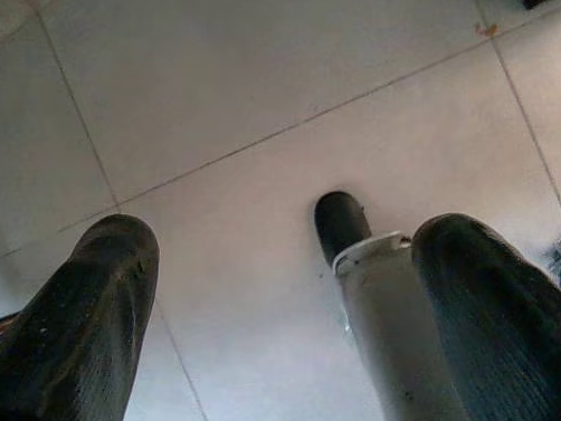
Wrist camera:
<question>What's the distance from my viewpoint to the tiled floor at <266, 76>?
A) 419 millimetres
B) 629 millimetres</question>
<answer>B</answer>
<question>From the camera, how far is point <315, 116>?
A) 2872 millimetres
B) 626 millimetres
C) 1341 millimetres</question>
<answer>B</answer>
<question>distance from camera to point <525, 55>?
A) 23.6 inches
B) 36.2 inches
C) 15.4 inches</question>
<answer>A</answer>
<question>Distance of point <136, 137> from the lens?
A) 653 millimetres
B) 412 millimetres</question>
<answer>A</answer>
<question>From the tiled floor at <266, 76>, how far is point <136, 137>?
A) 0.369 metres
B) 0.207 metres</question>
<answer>B</answer>
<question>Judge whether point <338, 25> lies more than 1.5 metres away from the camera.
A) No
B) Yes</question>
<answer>A</answer>
